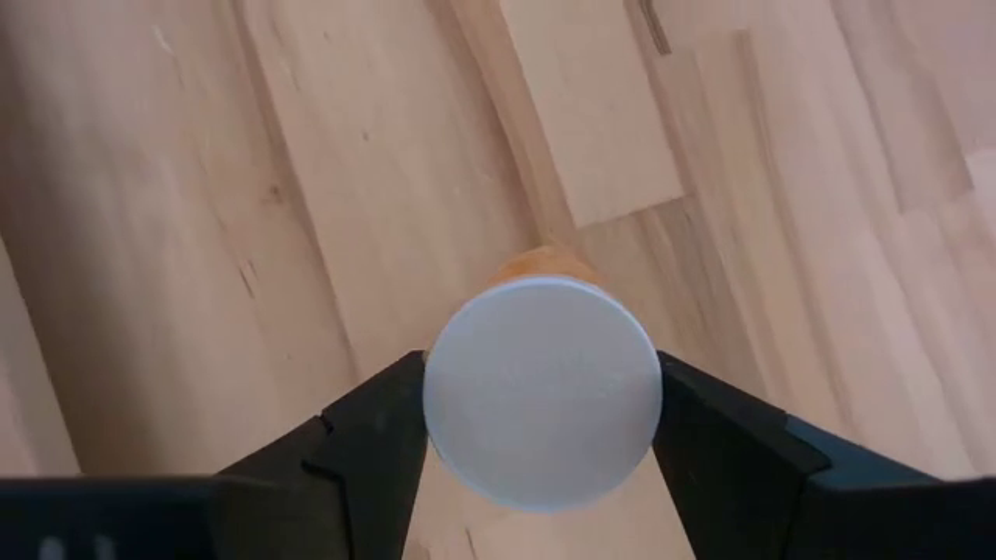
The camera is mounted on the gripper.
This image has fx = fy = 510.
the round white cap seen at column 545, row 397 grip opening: 4 cm.
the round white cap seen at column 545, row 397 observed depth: 9 cm.
